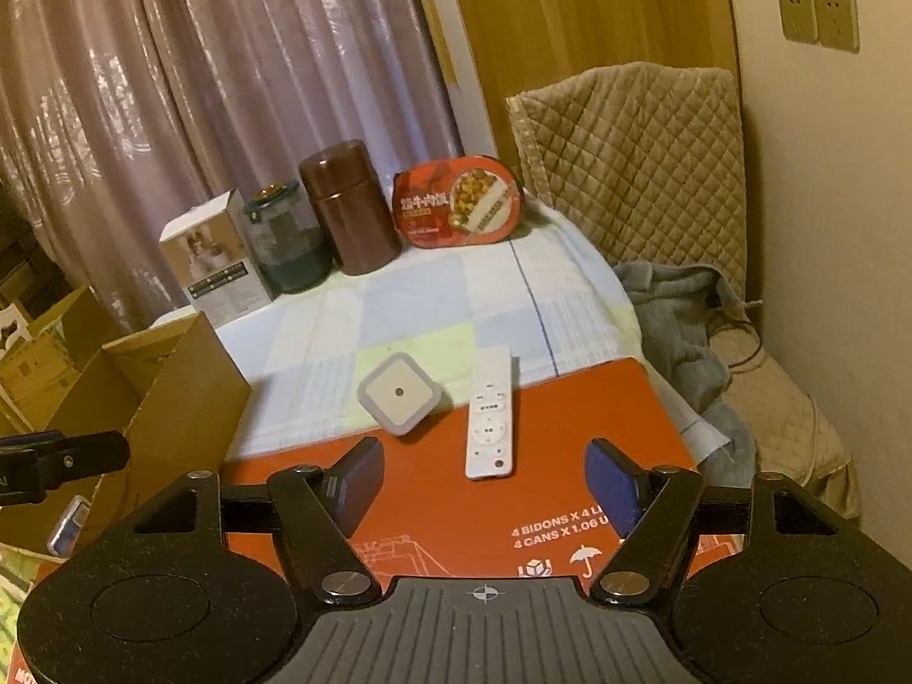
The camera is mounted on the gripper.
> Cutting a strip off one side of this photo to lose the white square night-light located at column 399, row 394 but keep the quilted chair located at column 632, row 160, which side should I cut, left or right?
left
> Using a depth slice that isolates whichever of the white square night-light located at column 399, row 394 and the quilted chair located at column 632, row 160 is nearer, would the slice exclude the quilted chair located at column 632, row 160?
yes
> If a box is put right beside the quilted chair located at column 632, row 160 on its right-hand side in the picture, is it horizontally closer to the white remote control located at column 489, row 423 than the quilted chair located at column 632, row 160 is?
no
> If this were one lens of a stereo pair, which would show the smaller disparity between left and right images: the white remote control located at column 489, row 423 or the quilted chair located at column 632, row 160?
the quilted chair
